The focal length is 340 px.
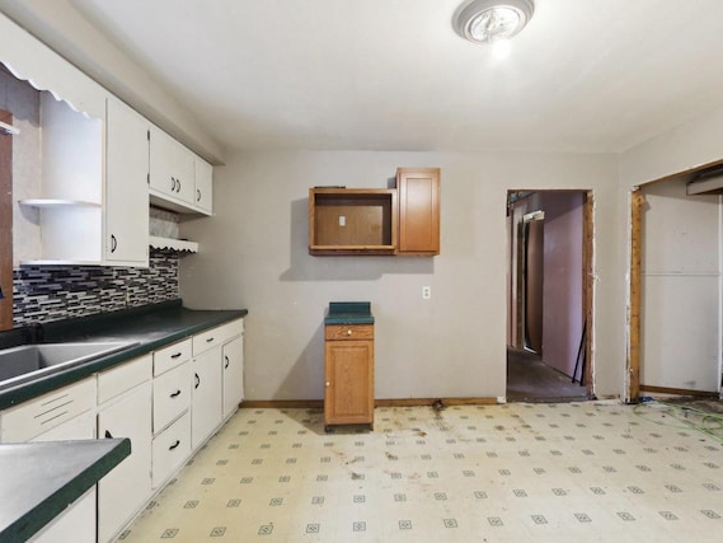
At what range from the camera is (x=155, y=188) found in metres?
2.35

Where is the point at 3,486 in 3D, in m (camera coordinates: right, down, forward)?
(-0.61, 0.36, 0.62)

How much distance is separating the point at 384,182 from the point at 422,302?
1.18m

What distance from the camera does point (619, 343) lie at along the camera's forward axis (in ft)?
10.3

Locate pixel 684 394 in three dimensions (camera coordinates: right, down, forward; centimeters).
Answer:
(311, 118, 313)

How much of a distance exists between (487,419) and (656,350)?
6.16 ft

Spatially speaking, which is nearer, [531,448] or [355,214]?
[531,448]

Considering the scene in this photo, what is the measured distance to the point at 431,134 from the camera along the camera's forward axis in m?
2.81

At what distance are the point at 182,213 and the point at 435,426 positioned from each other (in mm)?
2858

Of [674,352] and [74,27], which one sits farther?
[674,352]

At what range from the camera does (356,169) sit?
321 centimetres

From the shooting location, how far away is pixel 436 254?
309 cm

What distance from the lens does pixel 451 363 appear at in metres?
3.20

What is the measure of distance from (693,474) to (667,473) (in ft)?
0.46

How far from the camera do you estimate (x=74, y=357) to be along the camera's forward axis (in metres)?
1.80

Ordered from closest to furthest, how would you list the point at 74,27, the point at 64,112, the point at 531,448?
the point at 74,27, the point at 64,112, the point at 531,448

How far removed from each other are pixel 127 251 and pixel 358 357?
1.68m

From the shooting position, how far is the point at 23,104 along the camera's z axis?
185 centimetres

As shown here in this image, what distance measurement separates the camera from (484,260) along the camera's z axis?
319 cm

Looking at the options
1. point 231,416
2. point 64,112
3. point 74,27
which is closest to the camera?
point 74,27

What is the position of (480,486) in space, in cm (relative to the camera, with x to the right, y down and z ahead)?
(70, 126, 197)

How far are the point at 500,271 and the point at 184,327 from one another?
2.63 meters

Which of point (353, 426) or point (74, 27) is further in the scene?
point (353, 426)
